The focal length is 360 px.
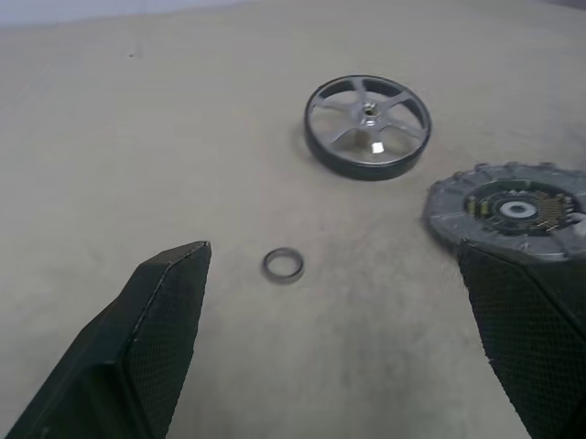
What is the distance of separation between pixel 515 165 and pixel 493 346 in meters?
0.163

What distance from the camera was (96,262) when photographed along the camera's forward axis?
0.536ft

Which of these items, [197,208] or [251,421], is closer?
[251,421]

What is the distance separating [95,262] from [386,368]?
133 mm

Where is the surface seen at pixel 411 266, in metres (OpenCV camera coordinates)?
(0.054, 0.021, 0.166)

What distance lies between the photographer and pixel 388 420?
117 mm

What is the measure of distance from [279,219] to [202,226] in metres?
0.039

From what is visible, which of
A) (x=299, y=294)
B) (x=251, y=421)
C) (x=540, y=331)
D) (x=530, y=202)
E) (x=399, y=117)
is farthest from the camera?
(x=399, y=117)

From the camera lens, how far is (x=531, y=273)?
6.9 cm

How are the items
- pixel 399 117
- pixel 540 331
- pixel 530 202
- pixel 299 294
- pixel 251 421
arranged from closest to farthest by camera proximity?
pixel 540 331 < pixel 251 421 < pixel 299 294 < pixel 530 202 < pixel 399 117

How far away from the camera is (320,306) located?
0.152m

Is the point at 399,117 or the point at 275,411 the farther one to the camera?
the point at 399,117

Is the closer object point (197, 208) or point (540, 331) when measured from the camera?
point (540, 331)

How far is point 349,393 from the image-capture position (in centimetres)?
12.4

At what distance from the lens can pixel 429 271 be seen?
0.164m

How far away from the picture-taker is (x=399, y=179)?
0.218 m

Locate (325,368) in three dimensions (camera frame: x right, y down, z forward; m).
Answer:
(0.011, 0.054, 0.131)

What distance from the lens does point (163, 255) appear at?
83 millimetres

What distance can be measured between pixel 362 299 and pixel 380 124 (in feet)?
0.377

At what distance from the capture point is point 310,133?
0.230 m

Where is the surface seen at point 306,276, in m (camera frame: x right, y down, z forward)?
(0.005, 0.025, 0.161)

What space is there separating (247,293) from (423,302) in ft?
0.245

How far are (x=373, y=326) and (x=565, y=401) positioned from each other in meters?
0.086
